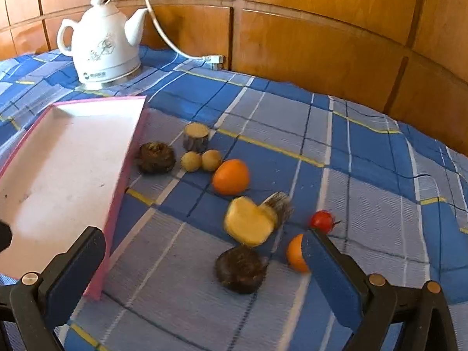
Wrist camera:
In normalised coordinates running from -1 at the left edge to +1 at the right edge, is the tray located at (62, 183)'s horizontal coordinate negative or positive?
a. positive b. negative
b

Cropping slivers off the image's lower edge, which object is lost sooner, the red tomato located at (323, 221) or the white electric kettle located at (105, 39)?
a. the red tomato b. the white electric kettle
a

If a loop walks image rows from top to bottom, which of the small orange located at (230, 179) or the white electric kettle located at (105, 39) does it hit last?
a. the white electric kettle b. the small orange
b

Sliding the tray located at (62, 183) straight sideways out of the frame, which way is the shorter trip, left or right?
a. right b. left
b

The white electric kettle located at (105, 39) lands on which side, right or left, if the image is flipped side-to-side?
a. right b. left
a

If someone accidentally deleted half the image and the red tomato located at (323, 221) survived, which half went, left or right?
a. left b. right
a

